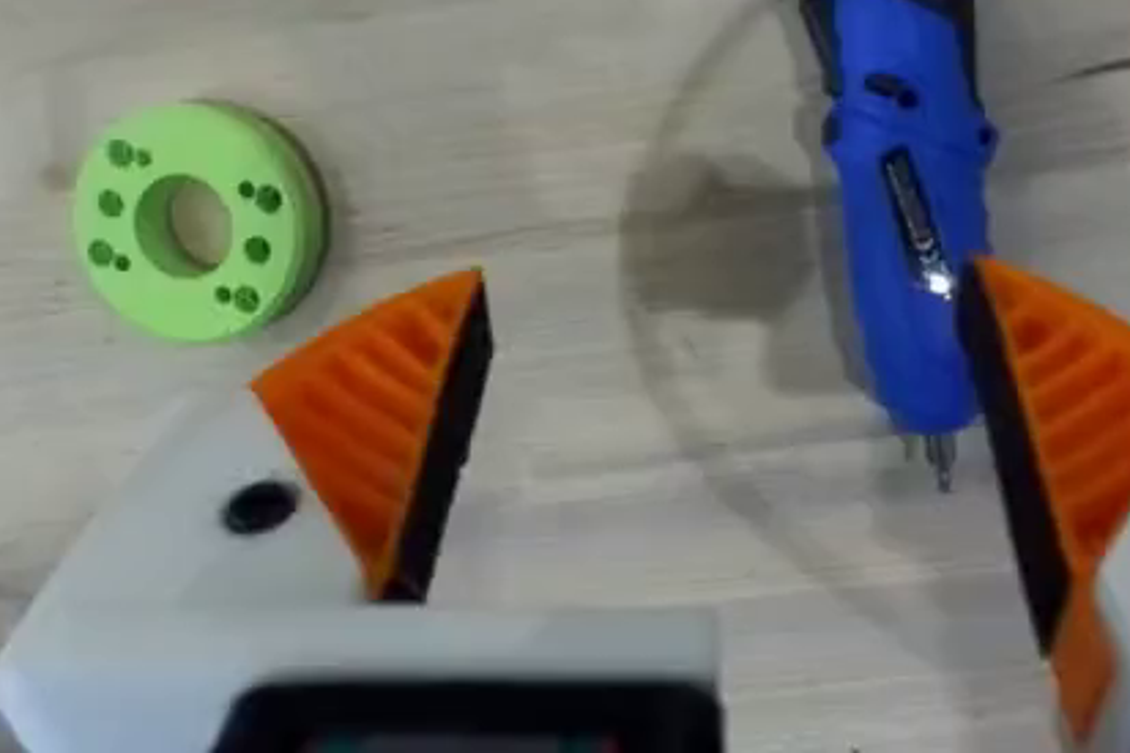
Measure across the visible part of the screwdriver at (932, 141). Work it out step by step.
True size ≈ 5.5 cm
Edges: (830, 157), (995, 132)
Apparent size = √((995 − 830)² + (157 − 132)²) = 167 px
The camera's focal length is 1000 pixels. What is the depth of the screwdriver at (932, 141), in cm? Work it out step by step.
Distance = focal length × true size / apparent size = 1000 × 5.5 / 167 = 32.9 cm
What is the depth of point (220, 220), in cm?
38.1
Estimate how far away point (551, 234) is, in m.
0.37
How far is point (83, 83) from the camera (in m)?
0.38
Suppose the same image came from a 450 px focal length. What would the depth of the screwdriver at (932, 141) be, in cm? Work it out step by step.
Distance = focal length × true size / apparent size = 450 × 5.5 / 167 = 14.8 cm
